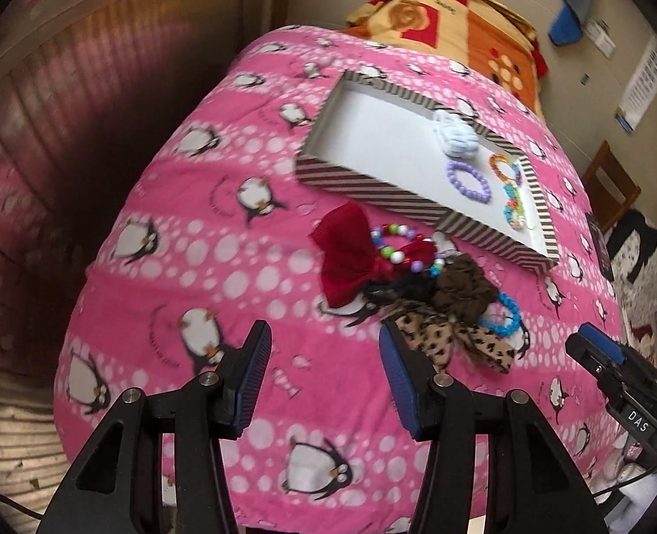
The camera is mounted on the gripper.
Depth order question: does pixel x=362, y=438 come after pixel x=388, y=45 going away from the camera? Reply YES or NO. Answer: NO
What is the depth value of pixel x=460, y=340 (cm)? Answer: 20.1 cm
How far does the camera sit from pixel x=429, y=313 (cm)? Answer: 20.1 cm
depth check: pixel x=189, y=356 beyond pixel x=310, y=201? Reply YES or NO. Answer: NO
Find the depth of pixel x=102, y=251. (Unit: cm) Answer: 18.6 cm
Please give distance of pixel x=189, y=356 from pixel x=102, y=251. (Unit: cm) Answer: 13.6 cm
